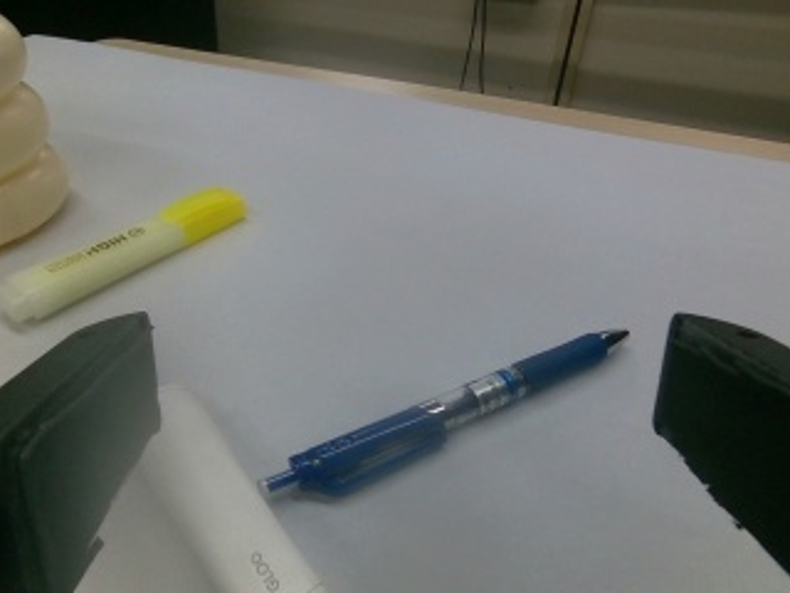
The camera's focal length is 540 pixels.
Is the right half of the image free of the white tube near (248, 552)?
yes
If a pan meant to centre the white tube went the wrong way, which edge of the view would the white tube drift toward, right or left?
left
